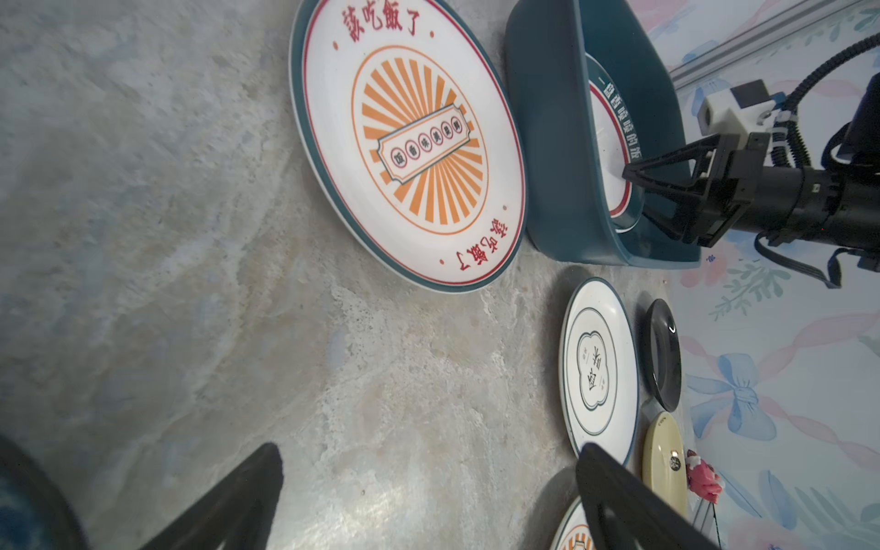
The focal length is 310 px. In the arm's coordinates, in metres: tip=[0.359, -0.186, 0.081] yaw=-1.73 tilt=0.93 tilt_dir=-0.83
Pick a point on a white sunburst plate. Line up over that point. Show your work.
White sunburst plate: at (404, 119)
Spot straight below the gripper: (342, 418)
Offset right in the image ≈ 0.028 m
Offset up in the image ≈ 0.161 m
Image right, in the arm's axes = (cos(yaw), sin(yaw)) = (cos(-1.73), sin(-1.73)) = (-0.159, -0.987)
Image up, in the arm's axes = (-sin(yaw), cos(yaw)) = (0.987, -0.159)
Move = offset right × image right + offset up × image up = 0.028 × (-0.159, -0.987) + 0.161 × (0.987, -0.159) = (0.154, -0.053) m
New position = tip + move = (0.359, -0.186) + (0.154, -0.053) = (0.513, -0.239) m
Length of the move = √(0.154² + (-0.053)²) = 0.163 m
Lined up already (within 0.02 m)? 0.163 ≥ 0.02, so no
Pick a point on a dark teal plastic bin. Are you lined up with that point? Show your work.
Dark teal plastic bin: at (554, 29)
Spot straight below the gripper: (342, 418)
Offset right in the image ≈ 0.125 m
Offset up in the image ≈ 0.249 m
Image right, in the arm's axes = (cos(yaw), sin(yaw)) = (cos(-1.73), sin(-1.73)) = (-0.159, -0.987)
Image up, in the arm's axes = (-sin(yaw), cos(yaw)) = (0.987, -0.159)
Move = offset right × image right + offset up × image up = 0.125 × (-0.159, -0.987) + 0.249 × (0.987, -0.159) = (0.226, -0.163) m
New position = tip + move = (0.359, -0.186) + (0.226, -0.163) = (0.585, -0.349) m
Length of the move = √(0.226² + (-0.163)²) = 0.279 m
Lined up (within 0.02 m)? 0.279 ≥ 0.02, so no
